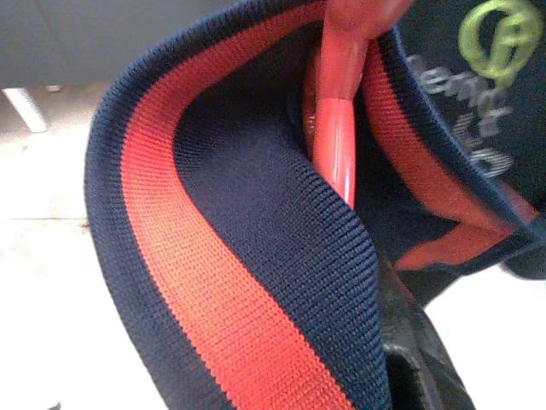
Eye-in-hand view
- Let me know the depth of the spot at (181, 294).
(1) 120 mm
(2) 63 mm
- (2)
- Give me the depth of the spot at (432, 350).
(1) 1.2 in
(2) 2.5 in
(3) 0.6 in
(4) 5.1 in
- (2)
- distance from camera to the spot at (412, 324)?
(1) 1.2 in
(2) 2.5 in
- (2)
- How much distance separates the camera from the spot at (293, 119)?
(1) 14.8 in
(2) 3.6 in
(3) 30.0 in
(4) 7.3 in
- (2)
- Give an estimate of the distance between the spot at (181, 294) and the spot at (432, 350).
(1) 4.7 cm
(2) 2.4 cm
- (1)
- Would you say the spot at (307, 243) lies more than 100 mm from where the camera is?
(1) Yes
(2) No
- (2)
